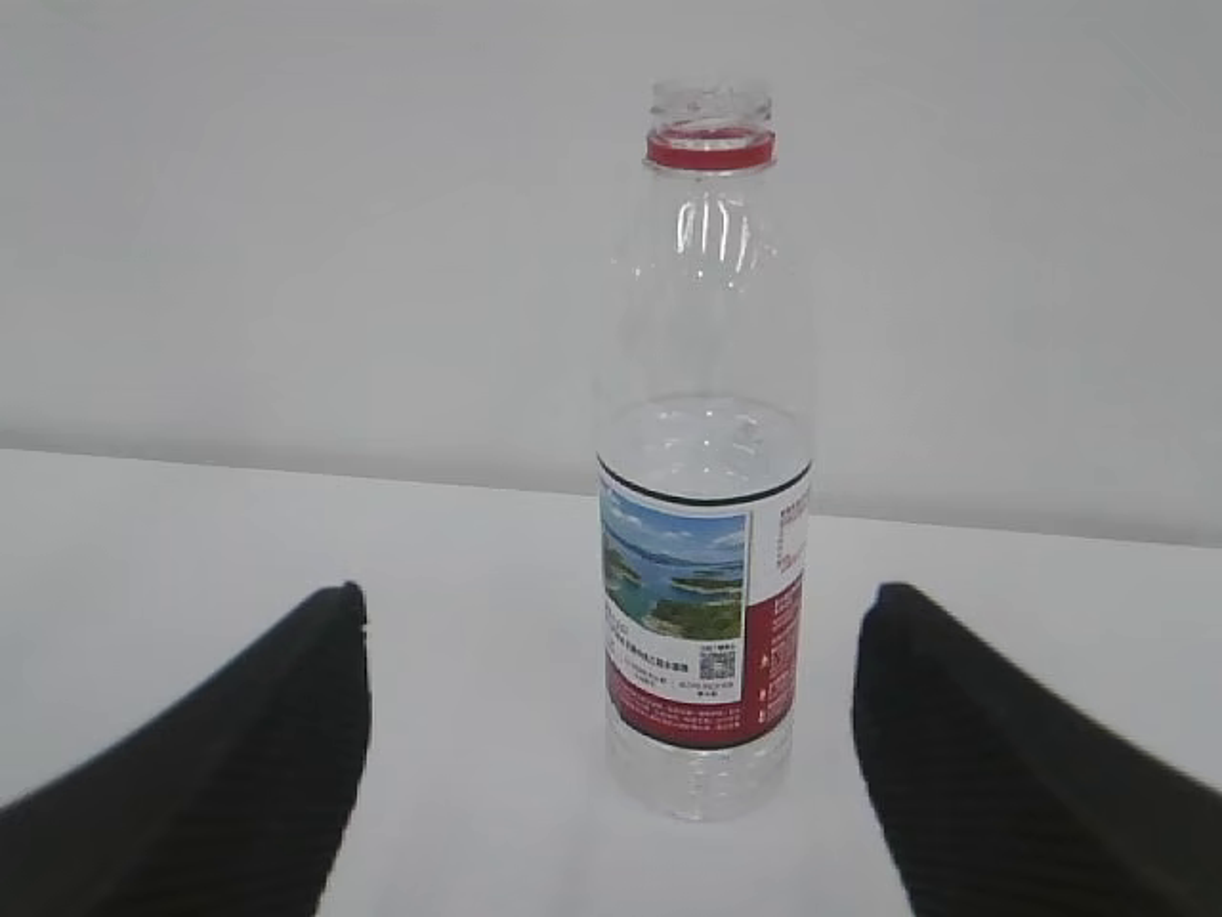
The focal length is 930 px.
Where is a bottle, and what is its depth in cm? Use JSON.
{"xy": [707, 339], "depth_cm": 24.1}
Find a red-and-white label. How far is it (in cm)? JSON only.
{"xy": [701, 581], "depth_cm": 26.0}
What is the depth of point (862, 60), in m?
0.387
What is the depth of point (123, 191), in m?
0.479
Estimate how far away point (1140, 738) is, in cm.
33.7
